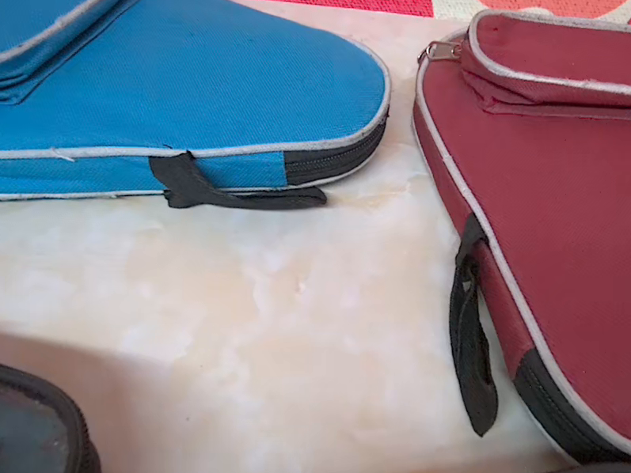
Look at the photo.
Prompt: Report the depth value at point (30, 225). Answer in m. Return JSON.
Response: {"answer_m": 0.260}

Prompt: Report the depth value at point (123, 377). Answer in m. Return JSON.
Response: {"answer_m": 0.205}

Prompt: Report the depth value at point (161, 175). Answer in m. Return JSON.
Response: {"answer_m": 0.245}

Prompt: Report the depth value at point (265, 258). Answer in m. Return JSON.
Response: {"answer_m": 0.242}

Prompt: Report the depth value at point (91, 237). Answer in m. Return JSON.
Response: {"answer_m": 0.253}

